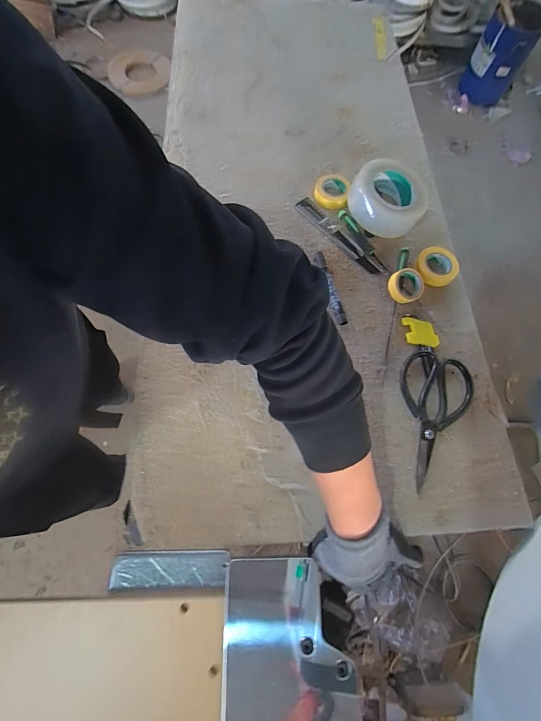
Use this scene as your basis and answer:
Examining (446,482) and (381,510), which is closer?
(381,510)

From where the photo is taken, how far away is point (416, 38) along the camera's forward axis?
1.966 metres

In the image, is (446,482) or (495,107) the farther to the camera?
(495,107)

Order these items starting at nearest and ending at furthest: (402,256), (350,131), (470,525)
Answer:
(470,525) < (402,256) < (350,131)

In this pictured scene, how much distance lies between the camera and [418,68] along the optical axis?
210.9 cm

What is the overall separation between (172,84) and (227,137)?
172 mm

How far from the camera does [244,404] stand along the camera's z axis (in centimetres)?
46.1

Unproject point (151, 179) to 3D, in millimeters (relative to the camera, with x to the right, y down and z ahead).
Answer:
(-67, -103, 192)

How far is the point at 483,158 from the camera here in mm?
1889

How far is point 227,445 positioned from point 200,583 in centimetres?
15.4

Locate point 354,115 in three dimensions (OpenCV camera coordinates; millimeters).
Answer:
(176, -514, 707)

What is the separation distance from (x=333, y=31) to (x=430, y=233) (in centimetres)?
58.4

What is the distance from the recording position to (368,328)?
513 millimetres

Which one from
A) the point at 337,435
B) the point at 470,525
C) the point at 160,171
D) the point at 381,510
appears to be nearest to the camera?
the point at 160,171

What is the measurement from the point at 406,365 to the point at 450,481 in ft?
0.535

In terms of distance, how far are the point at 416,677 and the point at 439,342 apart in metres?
0.960

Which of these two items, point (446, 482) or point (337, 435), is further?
point (446, 482)

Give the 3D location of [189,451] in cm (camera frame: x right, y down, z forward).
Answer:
(-10.5, 11.8, 43.6)

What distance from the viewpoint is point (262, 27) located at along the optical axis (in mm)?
785

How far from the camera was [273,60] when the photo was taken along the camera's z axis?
714mm

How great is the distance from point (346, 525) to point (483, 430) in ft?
0.876

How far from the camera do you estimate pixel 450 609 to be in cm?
113.7

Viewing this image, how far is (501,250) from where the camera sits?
6.151 feet
